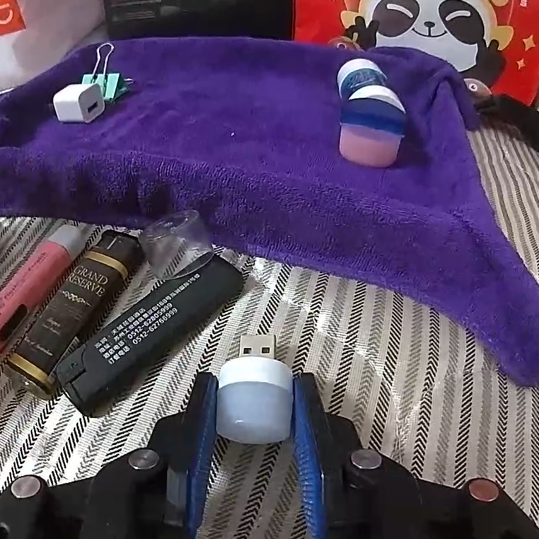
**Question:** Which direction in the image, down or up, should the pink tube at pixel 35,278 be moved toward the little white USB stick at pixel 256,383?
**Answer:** down

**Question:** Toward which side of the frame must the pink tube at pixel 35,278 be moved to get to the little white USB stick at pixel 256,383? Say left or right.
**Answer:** right

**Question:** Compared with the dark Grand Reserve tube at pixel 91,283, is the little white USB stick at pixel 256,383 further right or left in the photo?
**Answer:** right

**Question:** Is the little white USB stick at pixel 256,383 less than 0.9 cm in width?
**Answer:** no

